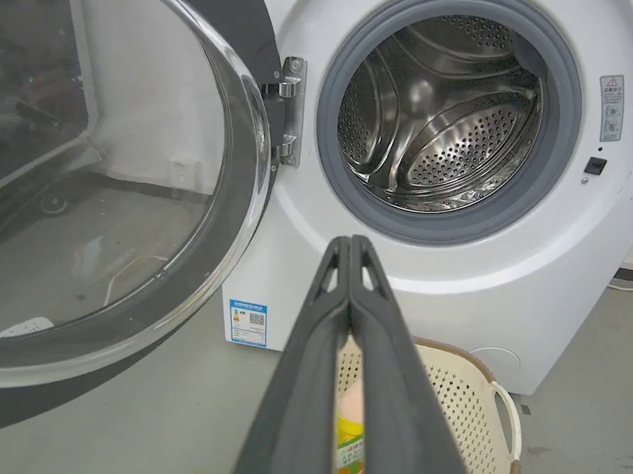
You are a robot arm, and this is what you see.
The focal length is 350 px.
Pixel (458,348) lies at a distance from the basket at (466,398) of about 8.4 centimetres.
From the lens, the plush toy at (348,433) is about 44.7 centimetres away.
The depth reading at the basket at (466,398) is 55.0 centimetres.
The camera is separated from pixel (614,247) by 43.5 centimetres.
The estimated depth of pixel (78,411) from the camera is 59.8 centimetres.
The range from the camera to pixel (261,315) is 63.6 centimetres.
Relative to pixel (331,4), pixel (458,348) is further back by 16.7 centimetres.
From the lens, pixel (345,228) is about 53.0 centimetres away.
